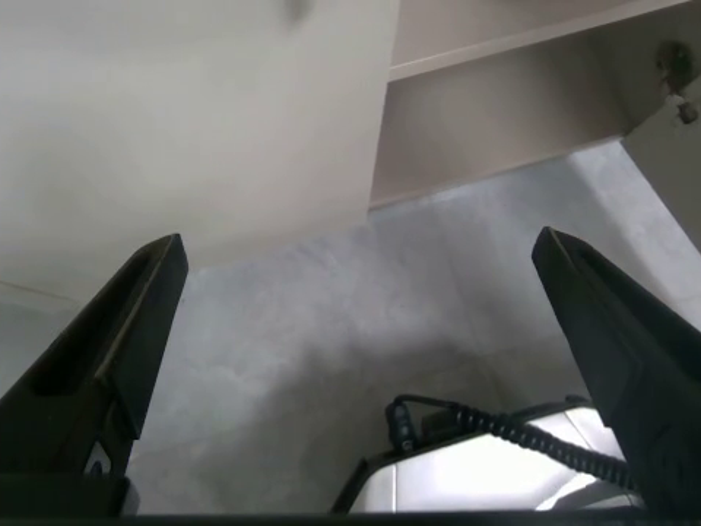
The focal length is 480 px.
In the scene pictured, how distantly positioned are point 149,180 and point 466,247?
53.2 centimetres

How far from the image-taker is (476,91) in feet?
2.28

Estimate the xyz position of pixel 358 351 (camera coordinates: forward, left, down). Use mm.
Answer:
(726, -11, 135)

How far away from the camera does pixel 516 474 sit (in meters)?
0.48

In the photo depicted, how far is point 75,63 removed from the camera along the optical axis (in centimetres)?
23.3

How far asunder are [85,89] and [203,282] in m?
0.50

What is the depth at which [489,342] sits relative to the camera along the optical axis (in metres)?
0.74

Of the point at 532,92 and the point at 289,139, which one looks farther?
the point at 532,92

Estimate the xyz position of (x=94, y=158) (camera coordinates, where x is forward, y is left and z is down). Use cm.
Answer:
(31.4, 17.4, -7.1)

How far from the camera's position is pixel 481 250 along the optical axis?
30.37 inches

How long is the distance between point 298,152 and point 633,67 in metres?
0.51

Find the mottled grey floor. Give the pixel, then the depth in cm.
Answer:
(301,364), 71.6 cm

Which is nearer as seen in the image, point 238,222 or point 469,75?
point 238,222

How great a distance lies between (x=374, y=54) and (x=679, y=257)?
0.70 meters

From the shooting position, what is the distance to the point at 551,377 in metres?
0.73

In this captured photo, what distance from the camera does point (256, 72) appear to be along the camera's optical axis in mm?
286

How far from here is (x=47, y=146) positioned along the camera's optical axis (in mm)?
287
